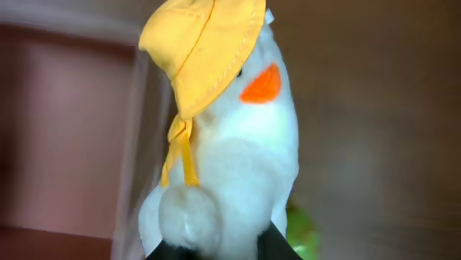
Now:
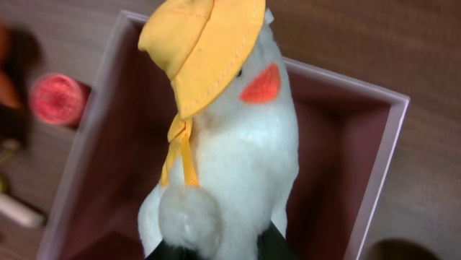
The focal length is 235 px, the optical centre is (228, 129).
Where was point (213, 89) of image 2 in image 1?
moved
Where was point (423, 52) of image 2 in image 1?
out of view
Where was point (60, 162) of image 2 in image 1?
out of view
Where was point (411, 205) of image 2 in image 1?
hidden
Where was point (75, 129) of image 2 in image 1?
out of view
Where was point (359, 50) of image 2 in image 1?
out of view
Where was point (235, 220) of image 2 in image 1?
moved
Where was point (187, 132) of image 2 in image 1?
moved
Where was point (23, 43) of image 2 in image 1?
out of view
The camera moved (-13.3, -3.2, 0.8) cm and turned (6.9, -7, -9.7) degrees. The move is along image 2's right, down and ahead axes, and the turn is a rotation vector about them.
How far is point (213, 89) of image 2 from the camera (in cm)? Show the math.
Same point in image 1: it moved, so can't triangulate
Depth ≈ 7.8 cm
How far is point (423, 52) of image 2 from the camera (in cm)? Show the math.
Same point in image 1: out of view, so can't triangulate
Depth ≈ 23.1 cm
